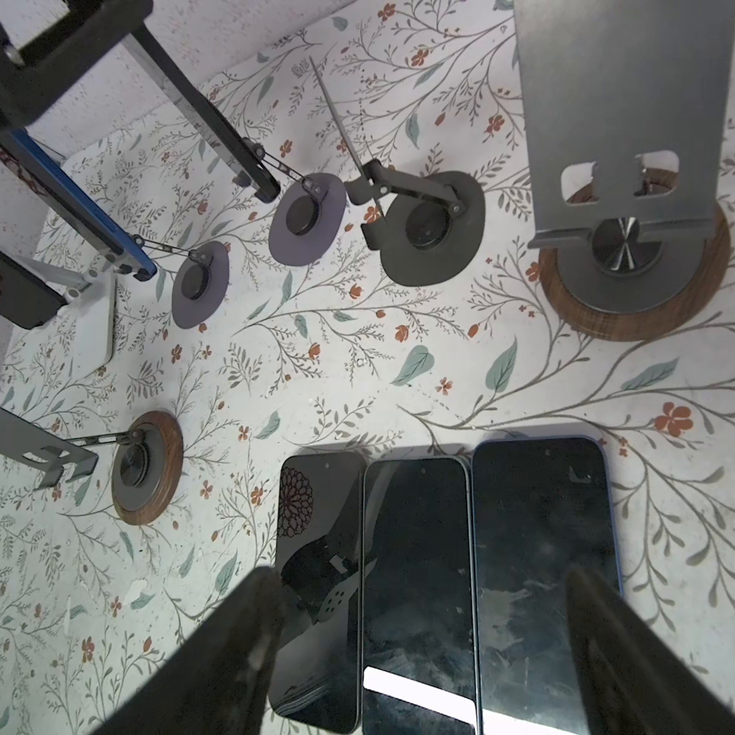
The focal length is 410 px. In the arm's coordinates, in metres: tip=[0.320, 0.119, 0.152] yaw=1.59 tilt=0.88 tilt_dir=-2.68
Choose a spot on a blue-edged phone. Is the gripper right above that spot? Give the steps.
Blue-edged phone: at (74, 209)
Where the gripper would land: (545, 545)
Error right in the image ≈ -0.298 m
Error up in the image ≈ 0.208 m
Image right, in the arm's axes = (cos(yaw), sin(yaw)) = (cos(1.59), sin(1.59)) = (-0.019, 1.000)
Image up, in the arm's axes = (-sin(yaw), cos(yaw)) = (-1.000, -0.019)
Move = error right × image right + error up × image up = -0.298 × (-0.019, 1.000) + 0.208 × (-1.000, -0.019) = (-0.202, -0.302) m
Goal = tip + move = (0.320, 0.119) + (-0.202, -0.302) = (0.118, -0.183) m
Distance to move = √((-0.202)² + (-0.302)²) = 0.363 m
Lined up (within 0.02 m)? 0.363 ≥ 0.02, so no
